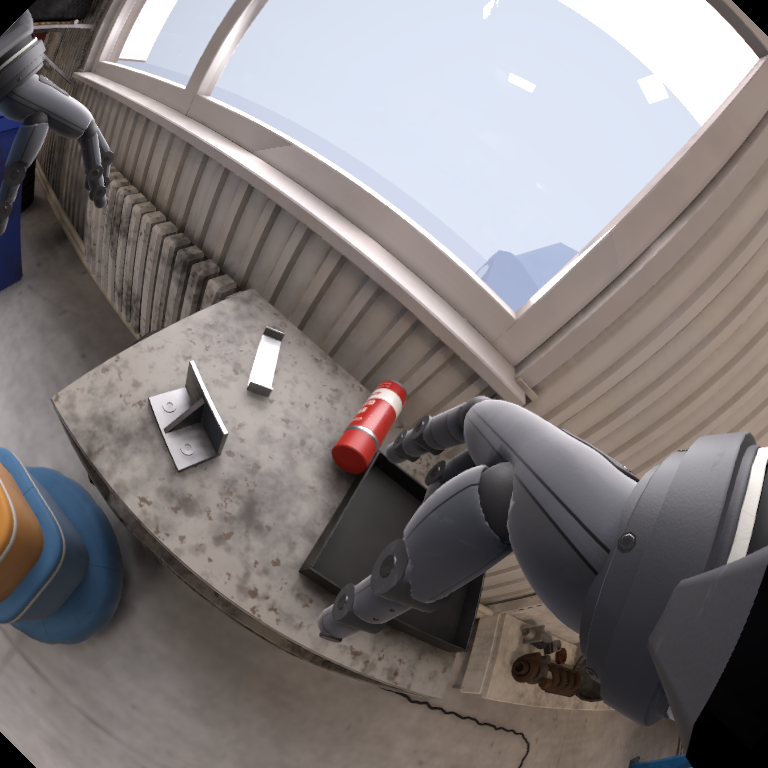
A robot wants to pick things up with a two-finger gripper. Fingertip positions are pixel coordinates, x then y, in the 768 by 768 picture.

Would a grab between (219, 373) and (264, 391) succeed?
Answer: No

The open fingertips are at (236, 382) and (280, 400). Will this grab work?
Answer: Yes

